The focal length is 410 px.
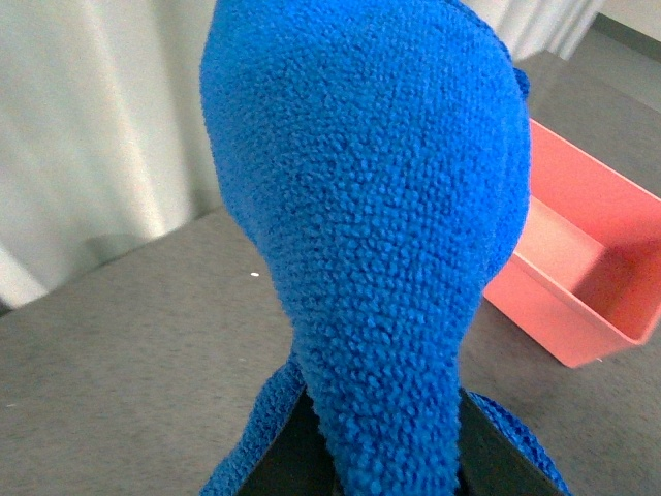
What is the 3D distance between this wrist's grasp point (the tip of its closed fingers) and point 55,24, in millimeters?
335

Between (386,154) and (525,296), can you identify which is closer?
(386,154)

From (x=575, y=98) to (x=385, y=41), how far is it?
951mm

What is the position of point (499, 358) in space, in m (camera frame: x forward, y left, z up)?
(0.466, -0.192, -0.118)

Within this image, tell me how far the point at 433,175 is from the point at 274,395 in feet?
0.197

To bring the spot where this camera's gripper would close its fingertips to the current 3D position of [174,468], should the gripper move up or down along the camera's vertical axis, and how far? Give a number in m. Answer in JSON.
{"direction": "down", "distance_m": 0.169}

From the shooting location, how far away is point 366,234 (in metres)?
0.066

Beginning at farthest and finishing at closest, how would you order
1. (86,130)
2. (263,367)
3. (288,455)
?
(263,367) > (86,130) > (288,455)

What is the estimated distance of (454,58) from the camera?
0.082m

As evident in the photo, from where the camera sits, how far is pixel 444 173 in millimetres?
72

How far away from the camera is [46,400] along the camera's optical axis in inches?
15.08

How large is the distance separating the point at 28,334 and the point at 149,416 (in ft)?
0.521

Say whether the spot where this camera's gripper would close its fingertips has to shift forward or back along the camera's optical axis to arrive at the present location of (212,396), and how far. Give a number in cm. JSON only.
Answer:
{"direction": "forward", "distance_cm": 30.3}

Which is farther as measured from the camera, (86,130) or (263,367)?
(263,367)

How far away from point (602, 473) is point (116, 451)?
467 millimetres

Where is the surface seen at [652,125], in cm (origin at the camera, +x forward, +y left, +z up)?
(81.8, -64.5, 25.7)

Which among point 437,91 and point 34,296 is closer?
point 437,91

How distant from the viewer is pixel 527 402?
0.438 m

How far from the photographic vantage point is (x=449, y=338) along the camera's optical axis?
66 millimetres

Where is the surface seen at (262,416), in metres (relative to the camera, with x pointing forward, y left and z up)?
(0.094, 0.015, -0.037)

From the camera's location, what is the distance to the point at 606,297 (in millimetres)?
527

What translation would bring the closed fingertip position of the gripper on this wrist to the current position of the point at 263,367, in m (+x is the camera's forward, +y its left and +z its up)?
(0.327, 0.078, -0.096)

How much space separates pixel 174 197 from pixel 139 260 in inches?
3.42

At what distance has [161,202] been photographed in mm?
496

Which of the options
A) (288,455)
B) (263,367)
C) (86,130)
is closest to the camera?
(288,455)

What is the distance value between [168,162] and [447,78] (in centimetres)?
44.8

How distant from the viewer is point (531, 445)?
0.093 metres
